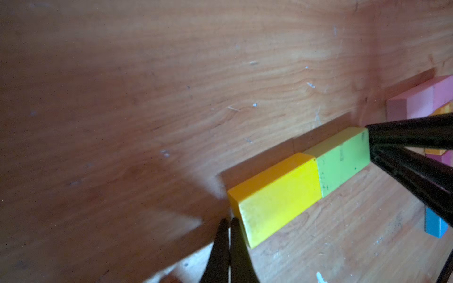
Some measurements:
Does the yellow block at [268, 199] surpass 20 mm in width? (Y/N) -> Y
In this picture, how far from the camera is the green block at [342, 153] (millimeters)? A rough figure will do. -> 109 mm
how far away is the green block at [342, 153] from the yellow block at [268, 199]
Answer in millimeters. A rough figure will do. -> 65 mm
